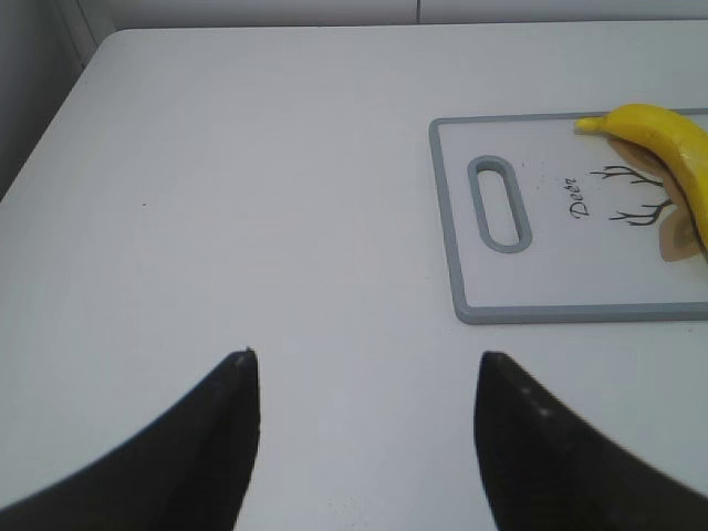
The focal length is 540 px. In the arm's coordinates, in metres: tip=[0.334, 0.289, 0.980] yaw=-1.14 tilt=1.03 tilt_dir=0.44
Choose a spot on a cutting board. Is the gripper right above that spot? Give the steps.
Cutting board: at (559, 235)
Going straight down, the gripper lands: below the image
Gap right in the image: about 0.153 m
Gap up in the image: about 0.228 m
Image right, in the arm's axes = (cos(yaw), sin(yaw)) = (cos(-1.14), sin(-1.14)) = (0.418, -0.909)
Image up, in the arm's axes = (-sin(yaw), cos(yaw)) = (0.909, 0.418)
Move = gap right * image right + gap up * image up = 0.153 * (0.418, -0.909) + 0.228 * (0.909, 0.418) = (0.271, -0.044) m
Target = tip + move = (0.334, 0.289) + (0.271, -0.044) = (0.605, 0.245) m
Length of the move = sqrt(0.271^2 + (-0.044)^2) = 0.275 m
Lined up (within 0.02 m)? 0.275 >= 0.02, so no
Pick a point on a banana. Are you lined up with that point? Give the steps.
Banana: at (667, 133)
Going straight down, the gripper lands: below the image
Gap right in the image: about 0.252 m
Gap up in the image: about 0.311 m
Image right, in the arm's axes = (cos(yaw), sin(yaw)) = (cos(-1.14), sin(-1.14)) = (0.418, -0.909)
Image up, in the arm's axes = (-sin(yaw), cos(yaw)) = (0.909, 0.418)
Move = gap right * image right + gap up * image up = 0.252 * (0.418, -0.909) + 0.311 * (0.909, 0.418) = (0.388, -0.099) m
Target = tip + move = (0.334, 0.289) + (0.388, -0.099) = (0.722, 0.190) m
Length of the move = sqrt(0.388^2 + (-0.099)^2) = 0.400 m
Lined up (within 0.02 m)? 0.400 >= 0.02, so no
